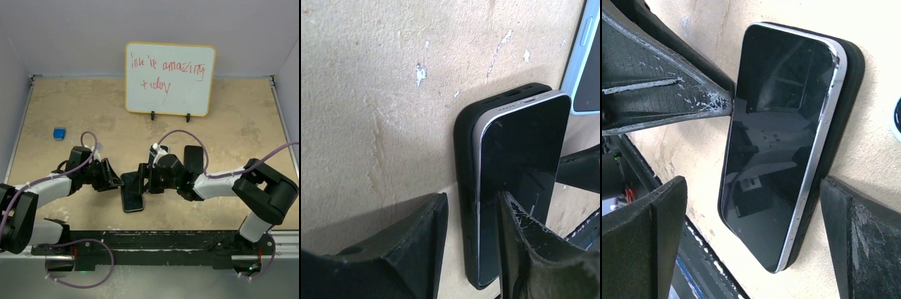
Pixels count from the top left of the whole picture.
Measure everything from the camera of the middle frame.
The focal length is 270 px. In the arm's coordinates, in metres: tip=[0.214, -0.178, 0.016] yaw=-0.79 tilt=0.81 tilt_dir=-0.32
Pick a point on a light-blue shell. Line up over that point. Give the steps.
Light-blue shell: pixel (577, 61)
Where the gripper would land: (471, 197)
Error right in the image ≈ 0.098 m
Error up in the image ≈ 0.062 m
Image right, in the arm's axes = (cos(yaw), sin(yaw)) = (cos(-0.79), sin(-0.79)) = (0.704, -0.710)
Image up, in the arm's axes = (-sin(yaw), cos(yaw)) = (0.710, 0.704)
Move = error right * image right + error up * image up = 0.098 * (0.704, -0.710) + 0.062 * (0.710, 0.704) = (0.113, -0.026) m
Target = tip + move = (0.214, -0.178) + (0.113, -0.026) = (0.327, -0.204) m
Distance to move = sqrt(0.113^2 + (-0.026)^2) = 0.116 m
Already lined up (within 0.02 m)? 0.116 >= 0.02, so no
